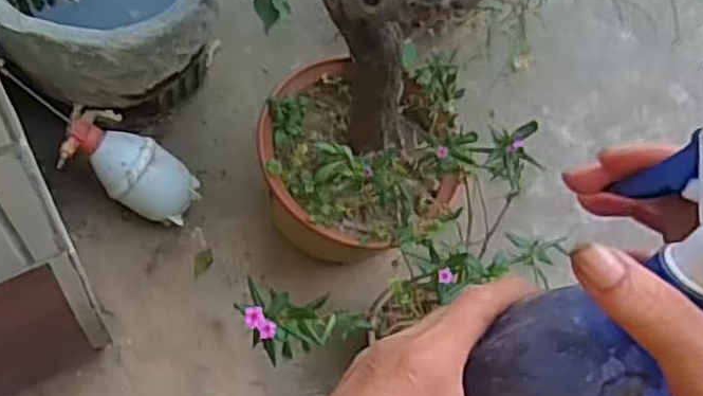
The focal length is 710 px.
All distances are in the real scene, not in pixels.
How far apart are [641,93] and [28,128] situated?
4.116 ft

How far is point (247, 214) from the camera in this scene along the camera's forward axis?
55.89 inches

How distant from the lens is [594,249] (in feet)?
0.935

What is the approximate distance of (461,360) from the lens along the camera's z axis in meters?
0.323

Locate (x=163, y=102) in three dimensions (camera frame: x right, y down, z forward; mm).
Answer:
(-391, -196, 1428)

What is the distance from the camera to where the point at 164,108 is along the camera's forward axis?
4.727 ft

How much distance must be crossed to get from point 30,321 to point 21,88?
1.473ft

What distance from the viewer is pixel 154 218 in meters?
1.312

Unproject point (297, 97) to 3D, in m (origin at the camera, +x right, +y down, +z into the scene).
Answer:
(-0.102, -0.171, 1.253)

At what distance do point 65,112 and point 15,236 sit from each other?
2.130 feet

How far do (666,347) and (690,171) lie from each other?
70mm

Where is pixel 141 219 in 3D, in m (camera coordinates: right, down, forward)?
(-0.422, 0.043, 1.365)

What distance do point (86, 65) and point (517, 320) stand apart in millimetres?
980

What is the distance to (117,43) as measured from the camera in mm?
1101

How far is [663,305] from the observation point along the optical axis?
27.9 cm

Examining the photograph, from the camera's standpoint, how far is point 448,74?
99.9 centimetres

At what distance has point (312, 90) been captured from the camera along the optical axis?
50.28 inches
